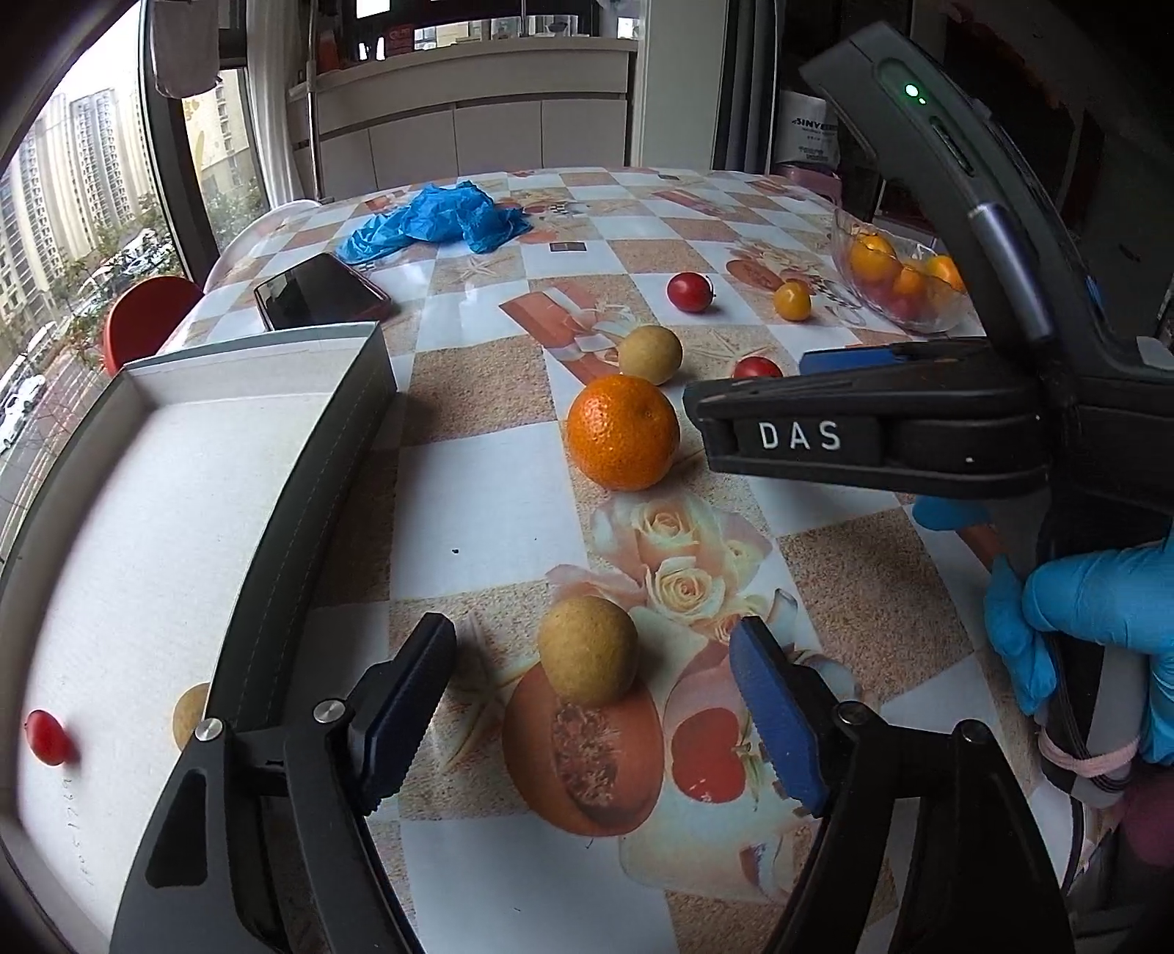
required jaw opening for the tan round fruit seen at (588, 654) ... 2.3 cm
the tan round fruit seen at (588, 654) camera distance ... 9.9 cm
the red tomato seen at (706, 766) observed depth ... 10.1 cm
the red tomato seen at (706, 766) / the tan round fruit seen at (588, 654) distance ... 4.6 cm
